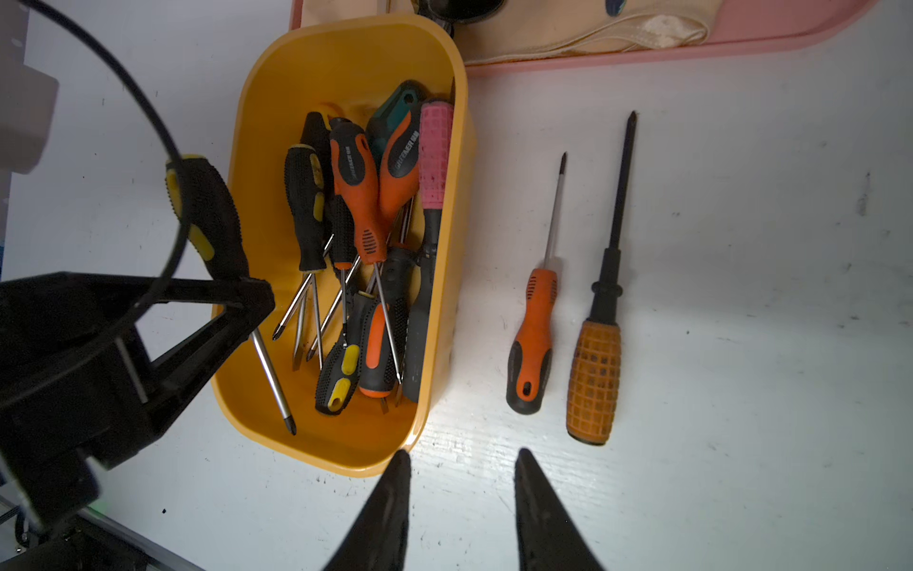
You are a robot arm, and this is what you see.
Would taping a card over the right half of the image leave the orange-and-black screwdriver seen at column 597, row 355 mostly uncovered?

no

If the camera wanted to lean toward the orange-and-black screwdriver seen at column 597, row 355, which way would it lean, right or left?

right

